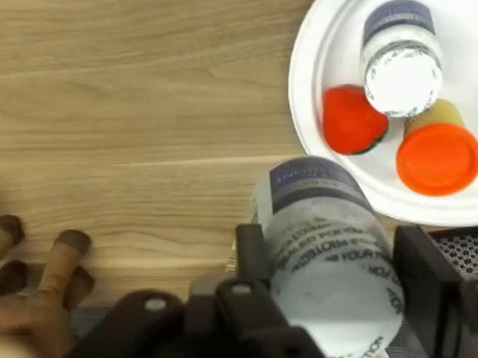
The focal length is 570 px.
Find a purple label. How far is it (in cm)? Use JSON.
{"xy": [397, 12], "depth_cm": 33.2}
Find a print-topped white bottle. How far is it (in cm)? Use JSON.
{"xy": [337, 286], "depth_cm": 15.3}
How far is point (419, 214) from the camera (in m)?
0.426
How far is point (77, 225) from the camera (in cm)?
53.4
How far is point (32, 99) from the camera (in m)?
0.463
